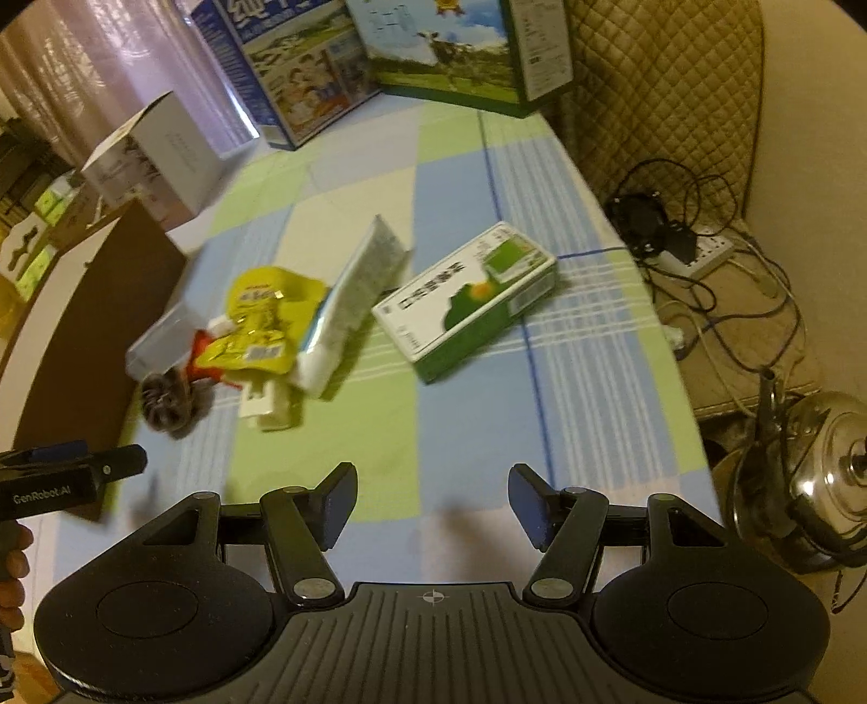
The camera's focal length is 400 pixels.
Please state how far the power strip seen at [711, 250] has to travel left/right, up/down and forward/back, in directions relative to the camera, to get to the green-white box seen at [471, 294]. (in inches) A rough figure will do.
Left by 19 inches, then down by 7 inches, then back by 13 inches
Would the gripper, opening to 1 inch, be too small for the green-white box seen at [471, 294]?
Yep
